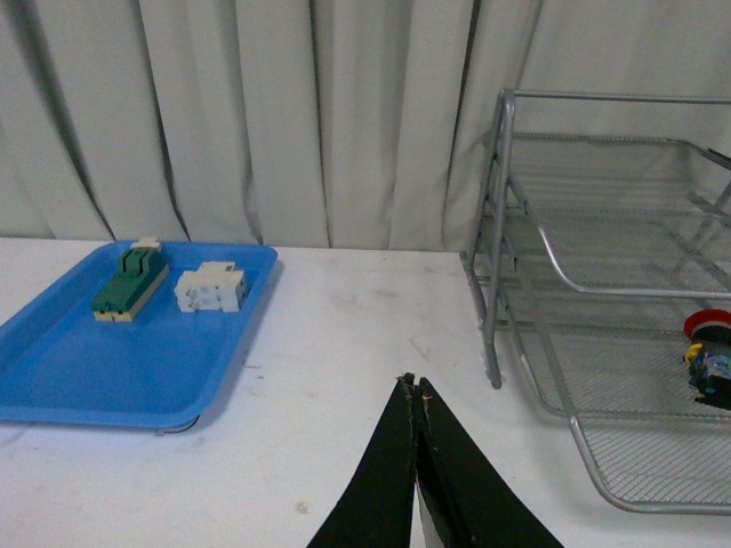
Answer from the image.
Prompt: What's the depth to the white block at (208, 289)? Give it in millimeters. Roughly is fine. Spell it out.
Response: Five hundred fifty-four millimetres.

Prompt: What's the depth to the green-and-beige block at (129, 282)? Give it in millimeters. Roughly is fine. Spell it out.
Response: Five hundred seventy-one millimetres.

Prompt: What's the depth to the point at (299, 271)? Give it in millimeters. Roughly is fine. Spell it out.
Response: Six hundred sixty millimetres.

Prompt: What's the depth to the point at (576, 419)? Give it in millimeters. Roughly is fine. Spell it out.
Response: Three hundred three millimetres.

